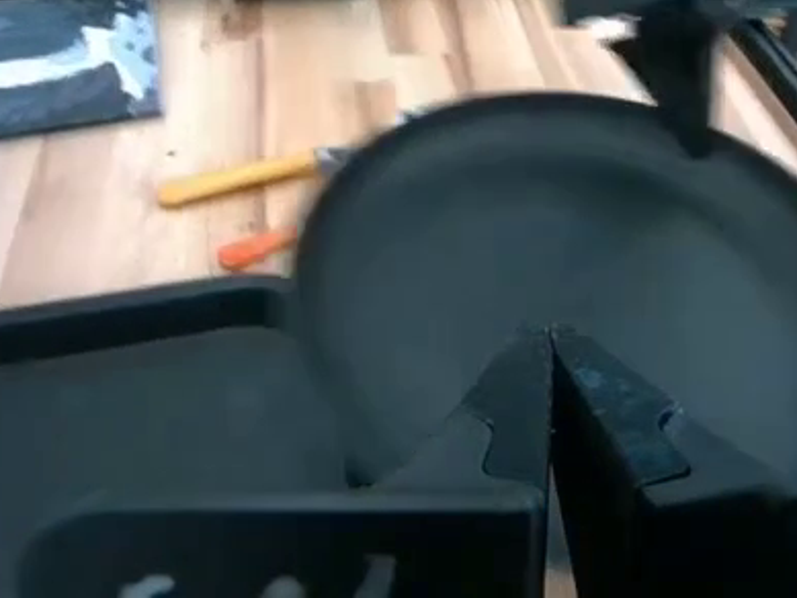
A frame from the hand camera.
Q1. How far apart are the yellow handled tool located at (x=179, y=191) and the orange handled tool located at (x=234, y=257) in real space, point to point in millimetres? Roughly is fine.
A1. About 61 mm.

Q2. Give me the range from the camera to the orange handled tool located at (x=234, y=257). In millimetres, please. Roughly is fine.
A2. About 375 mm.

